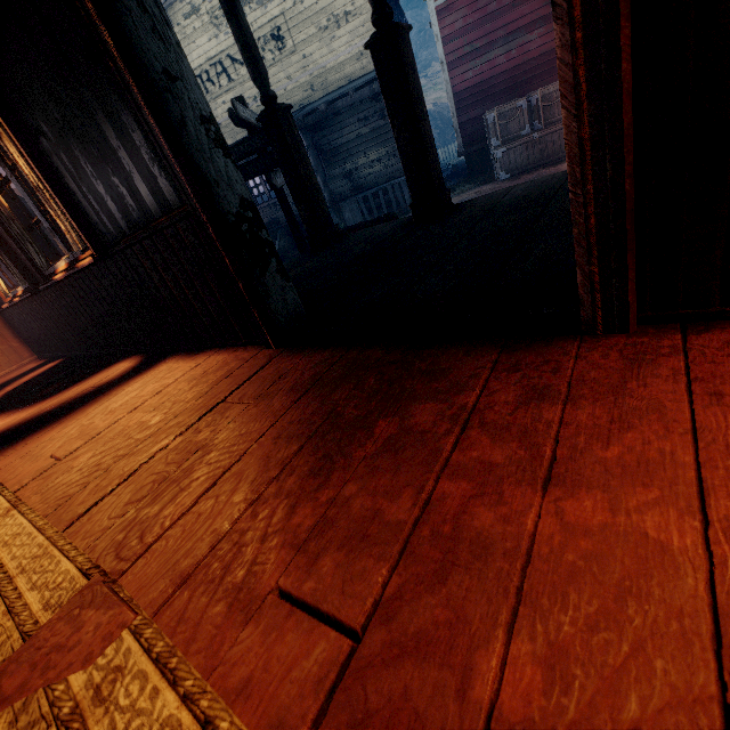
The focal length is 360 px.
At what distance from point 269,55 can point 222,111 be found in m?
2.59

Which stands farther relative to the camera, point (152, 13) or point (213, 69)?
point (213, 69)

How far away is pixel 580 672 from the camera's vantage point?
511 millimetres

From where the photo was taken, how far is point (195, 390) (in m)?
2.01

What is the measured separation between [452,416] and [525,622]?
549 millimetres

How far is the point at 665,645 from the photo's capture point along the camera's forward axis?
0.50 m

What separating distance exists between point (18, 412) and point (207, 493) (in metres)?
3.09

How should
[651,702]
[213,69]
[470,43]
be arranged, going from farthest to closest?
[213,69] → [470,43] → [651,702]

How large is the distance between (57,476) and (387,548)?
1746 millimetres

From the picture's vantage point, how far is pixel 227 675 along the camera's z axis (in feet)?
2.21

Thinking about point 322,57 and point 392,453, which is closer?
point 392,453

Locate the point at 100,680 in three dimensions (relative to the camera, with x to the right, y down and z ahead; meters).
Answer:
(-0.53, 0.63, 0.73)

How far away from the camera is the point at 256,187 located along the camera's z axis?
1489 centimetres

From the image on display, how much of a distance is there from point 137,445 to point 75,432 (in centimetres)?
78

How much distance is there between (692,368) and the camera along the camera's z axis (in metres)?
0.90

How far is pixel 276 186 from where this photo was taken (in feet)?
20.5

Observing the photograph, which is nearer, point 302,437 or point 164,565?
point 164,565

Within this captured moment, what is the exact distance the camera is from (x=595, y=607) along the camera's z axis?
567 millimetres

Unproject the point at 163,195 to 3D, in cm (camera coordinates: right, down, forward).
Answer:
(-111, -93, 201)

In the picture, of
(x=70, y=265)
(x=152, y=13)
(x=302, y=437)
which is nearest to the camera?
(x=302, y=437)

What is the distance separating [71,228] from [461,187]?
1166cm

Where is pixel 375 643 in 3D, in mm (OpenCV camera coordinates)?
(19, 484, 633)

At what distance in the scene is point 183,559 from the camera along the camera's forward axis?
965mm
